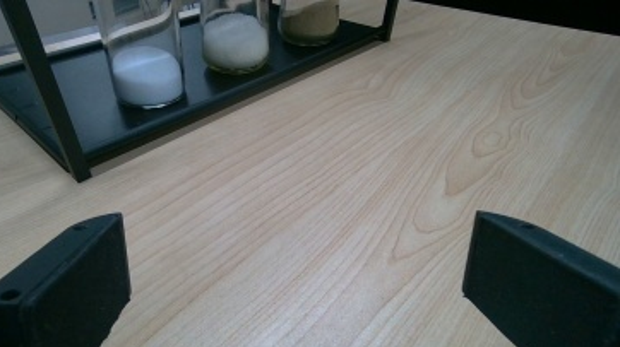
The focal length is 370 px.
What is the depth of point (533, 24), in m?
0.52
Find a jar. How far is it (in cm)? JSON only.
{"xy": [235, 19], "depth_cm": 31.8}
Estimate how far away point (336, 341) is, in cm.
15.6
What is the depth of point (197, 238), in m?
0.20
